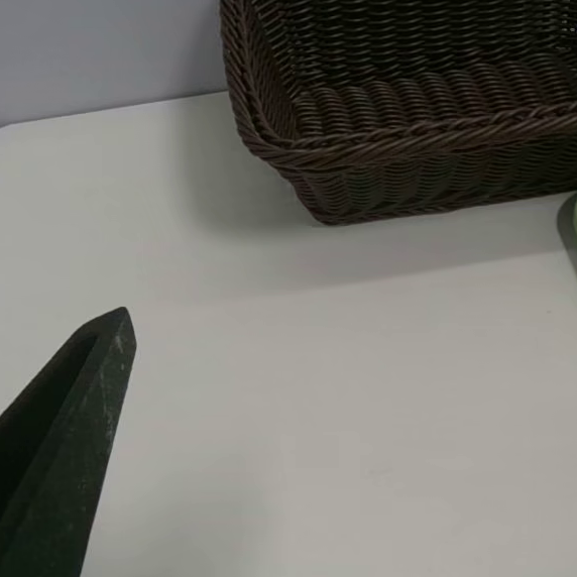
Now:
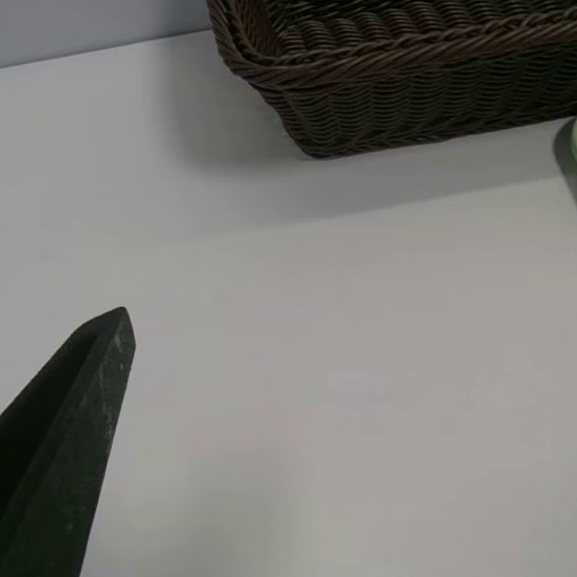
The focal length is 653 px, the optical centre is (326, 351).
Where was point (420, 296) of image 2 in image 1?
[425, 367]
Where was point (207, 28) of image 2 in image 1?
[224, 97]
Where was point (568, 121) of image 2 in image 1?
[571, 196]
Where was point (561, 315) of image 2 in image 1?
[561, 391]
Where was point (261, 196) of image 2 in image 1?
[273, 260]
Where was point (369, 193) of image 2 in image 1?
[378, 261]
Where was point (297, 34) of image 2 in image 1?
[310, 103]
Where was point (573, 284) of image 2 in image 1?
[573, 361]
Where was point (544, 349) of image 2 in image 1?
[544, 425]
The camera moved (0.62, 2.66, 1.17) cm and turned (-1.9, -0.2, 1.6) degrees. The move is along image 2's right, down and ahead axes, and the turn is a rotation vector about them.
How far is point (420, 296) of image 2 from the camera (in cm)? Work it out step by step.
Match in image 1: (425, 367)
Lens distortion: small
With the camera's turn undone = (425, 367) rotated by (1.9, 0.2, -1.6) degrees = (427, 343)
Shift in y = 343 − 296 = 47 px
Pixels from centre = 343 − 351 = -8 px
Depth = (focal length × move down − pixels from centre × move ahead) / shift = (653 × 2.66 − (-8) × 1.17) / 47 = (1736.98 − (-9.36)) / 47 = 1746.34 / 47 = 37.2 cm
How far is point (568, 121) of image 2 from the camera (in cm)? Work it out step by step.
Match in image 1: (571, 196)
Lens distortion: small
With the camera's turn undone = (571, 196) rotated by (1.9, 0.2, -1.6) degrees = (571, 166)
Shift in y = 166 − 121 = 45 px
Pixels from centre = 166 − 351 = -185 px
Depth = (focal length × move down − pixels from centre × move ahead) / shift = (653 × 2.66 − (-185) × 1.17) / 45 = (1736.98 − (-216.45)) / 45 = 1953.43 / 45 = 43.4 cm
